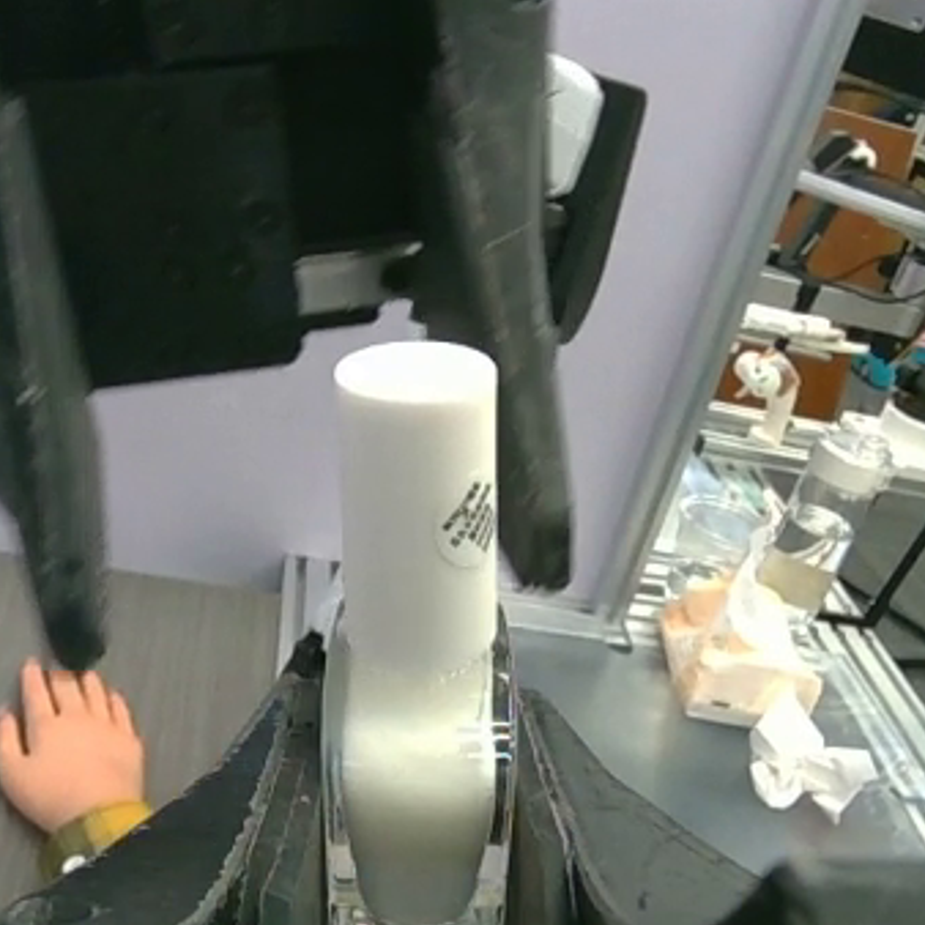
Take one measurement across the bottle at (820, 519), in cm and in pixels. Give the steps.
Actual size ≈ 6.3 cm
Edges: (790, 503), (853, 537)
Apparent size = √((853 − 790)² + (537 − 503)²) = 72 px
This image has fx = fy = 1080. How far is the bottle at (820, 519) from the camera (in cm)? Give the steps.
Depth = focal length × actual size ÷ apparent size = 1080 × 6.3 ÷ 72 = 94.5 cm
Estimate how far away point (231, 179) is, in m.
0.17
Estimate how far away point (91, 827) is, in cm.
57.8
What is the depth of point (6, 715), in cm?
67.9
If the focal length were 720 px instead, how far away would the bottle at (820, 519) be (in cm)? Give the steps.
Depth = focal length × actual size ÷ apparent size = 720 × 6.3 ÷ 72 = 63.0 cm
